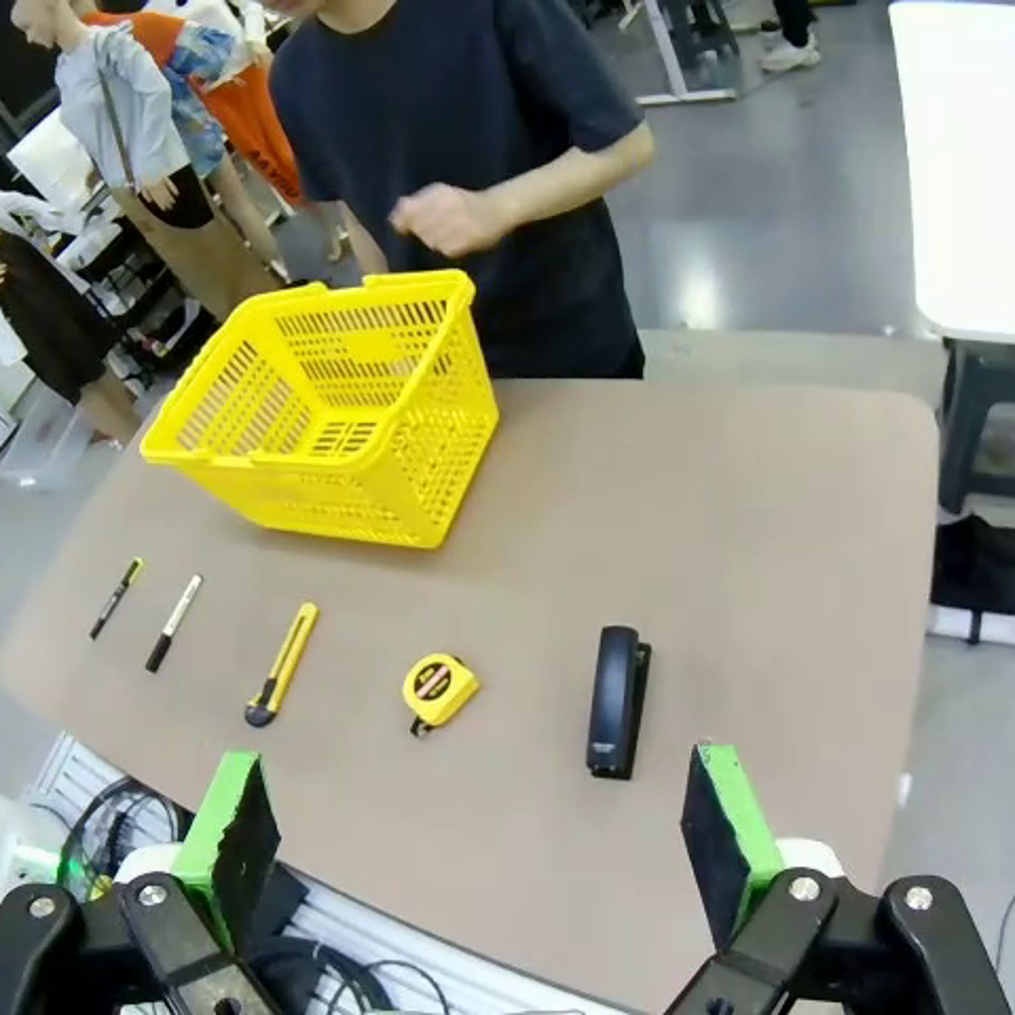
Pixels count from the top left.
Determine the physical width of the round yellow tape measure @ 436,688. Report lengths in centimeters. 6.2 cm or so.
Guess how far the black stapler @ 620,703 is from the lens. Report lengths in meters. The depth is 0.571 m.
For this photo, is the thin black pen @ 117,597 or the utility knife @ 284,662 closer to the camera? The utility knife is the nearer one.
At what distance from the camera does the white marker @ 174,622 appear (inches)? The camera is 35.4 in from the white marker @ 174,622.
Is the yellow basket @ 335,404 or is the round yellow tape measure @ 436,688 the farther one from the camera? the yellow basket
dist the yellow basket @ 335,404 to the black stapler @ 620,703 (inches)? I get 23.4 in.
